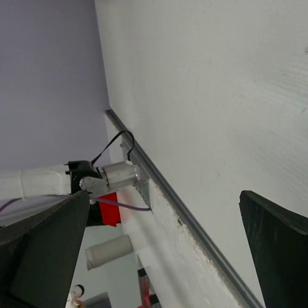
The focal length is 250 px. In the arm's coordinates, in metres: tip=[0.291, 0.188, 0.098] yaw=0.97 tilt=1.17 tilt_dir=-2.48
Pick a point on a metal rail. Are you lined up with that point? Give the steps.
Metal rail: pixel (170, 192)
Spot straight below the gripper: (296, 154)
Gap right in the picture ≈ -0.224 m
Gap up in the picture ≈ -0.212 m
Picture right, in the arm's axes = (cos(yaw), sin(yaw)) = (cos(0.97), sin(0.97)) = (0.565, 0.825)
Picture up, in the arm's axes = (-sin(yaw), cos(yaw)) = (-0.825, 0.565)
Move = gap right × picture right + gap up × picture up = -0.224 × (0.565, 0.825) + (-0.212) × (-0.825, 0.565) = (0.048, -0.305) m
New position = tip + move = (0.291, 0.188) + (0.048, -0.305) = (0.339, -0.117) m
Distance to move = √(0.048² + (-0.305)²) = 0.309 m
Lined up (within 0.02 m)? 0.309 ≥ 0.02, so no
